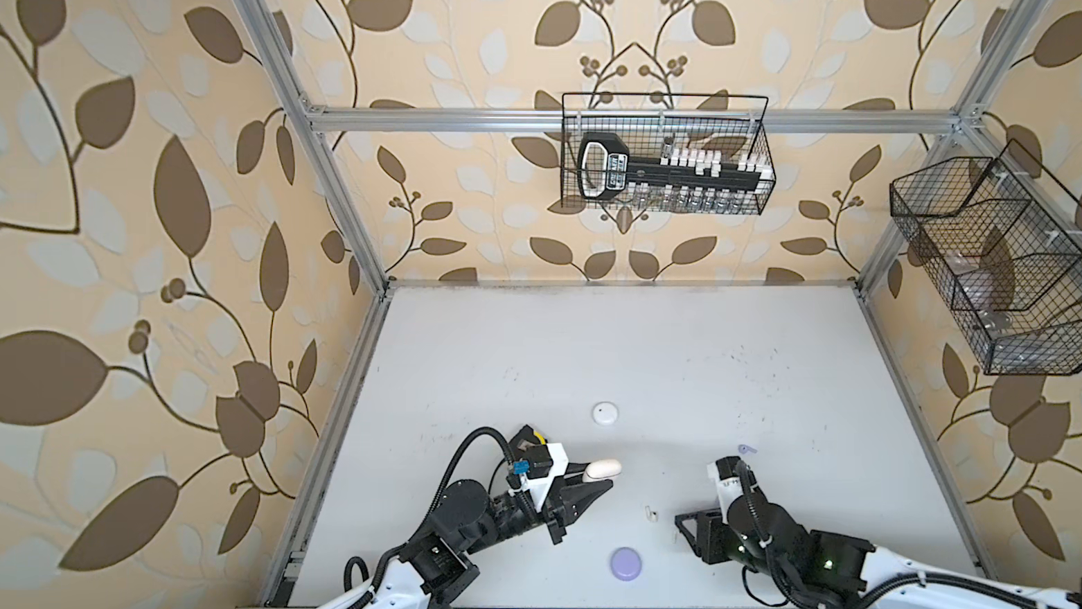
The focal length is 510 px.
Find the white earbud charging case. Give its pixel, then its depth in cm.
(605, 413), 98.4 cm
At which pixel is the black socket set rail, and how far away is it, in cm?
(606, 171), 85.7 cm
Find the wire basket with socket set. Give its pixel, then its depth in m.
(621, 154), 0.826 m
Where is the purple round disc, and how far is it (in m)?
(625, 564), 0.817 m
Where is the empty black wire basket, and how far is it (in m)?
(995, 224), 0.824 m
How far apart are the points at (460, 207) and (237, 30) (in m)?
0.450
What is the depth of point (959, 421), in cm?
96.1
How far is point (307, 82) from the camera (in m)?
0.900
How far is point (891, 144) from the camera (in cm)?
98.6
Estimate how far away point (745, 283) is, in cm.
124.9
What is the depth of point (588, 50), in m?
0.857
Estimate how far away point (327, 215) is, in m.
1.063
